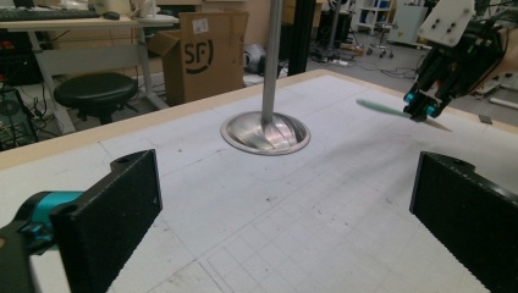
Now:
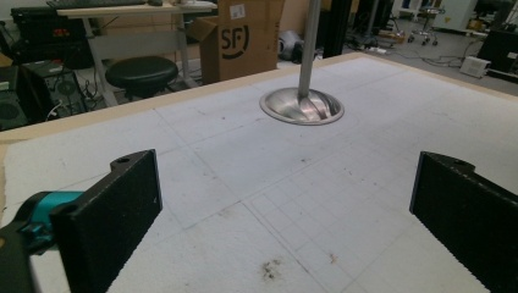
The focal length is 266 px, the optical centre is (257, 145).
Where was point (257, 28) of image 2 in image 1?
[221, 43]
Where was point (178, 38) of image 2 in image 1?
[139, 52]
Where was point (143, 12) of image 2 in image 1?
[98, 26]
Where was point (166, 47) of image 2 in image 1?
[126, 61]
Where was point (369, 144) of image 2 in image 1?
[337, 175]
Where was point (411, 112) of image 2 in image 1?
[376, 135]
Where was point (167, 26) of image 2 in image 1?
[127, 39]
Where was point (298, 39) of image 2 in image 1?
[263, 52]
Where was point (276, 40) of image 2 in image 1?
[242, 54]
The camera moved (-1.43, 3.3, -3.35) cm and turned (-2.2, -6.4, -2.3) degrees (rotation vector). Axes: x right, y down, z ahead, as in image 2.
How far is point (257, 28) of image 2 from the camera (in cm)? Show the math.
Match in image 1: (221, 43)
Lens distortion: small
Corrected for the turn = (221, 43) rotated by (2.2, 6.4, 2.3) degrees = (255, 31)
Disparity in y = 31 - 28 = 3 px, too small to triangulate
Depth ≈ 172.9 cm
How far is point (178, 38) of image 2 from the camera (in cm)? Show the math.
Match in image 1: (139, 52)
Lens distortion: small
Corrected for the turn = (139, 52) rotated by (2.2, 6.4, 2.3) degrees = (175, 40)
Disparity in x = 175 - 178 = -3 px, too small to triangulate
Depth ≈ 185.8 cm
